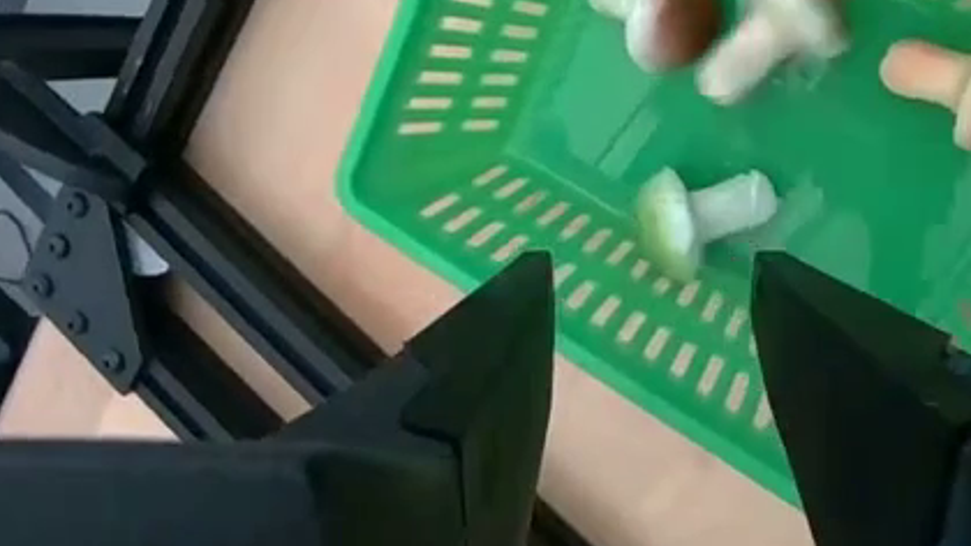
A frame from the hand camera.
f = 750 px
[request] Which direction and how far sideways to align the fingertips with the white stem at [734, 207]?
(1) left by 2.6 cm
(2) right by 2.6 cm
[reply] 2
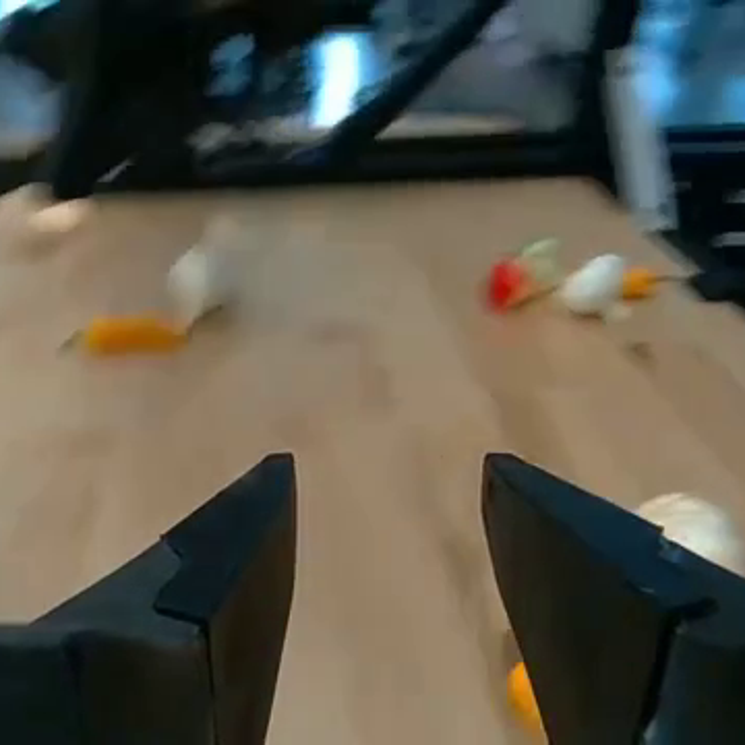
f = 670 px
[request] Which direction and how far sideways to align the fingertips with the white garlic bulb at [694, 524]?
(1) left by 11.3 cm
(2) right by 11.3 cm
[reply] 2
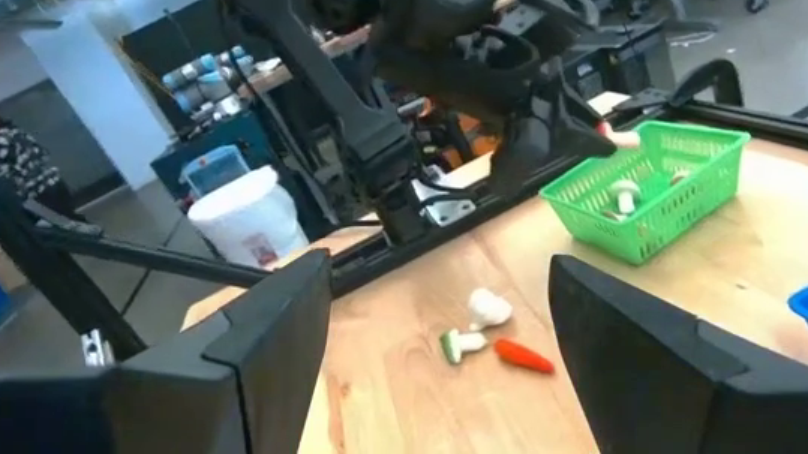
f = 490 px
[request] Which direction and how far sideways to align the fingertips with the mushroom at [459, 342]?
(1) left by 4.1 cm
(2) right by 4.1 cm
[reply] 2
